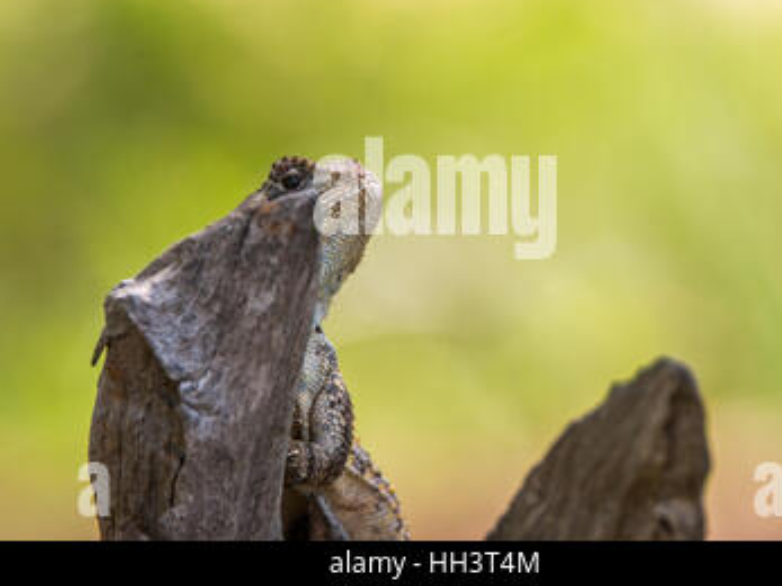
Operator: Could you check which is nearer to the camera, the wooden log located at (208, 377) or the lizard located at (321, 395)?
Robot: the wooden log
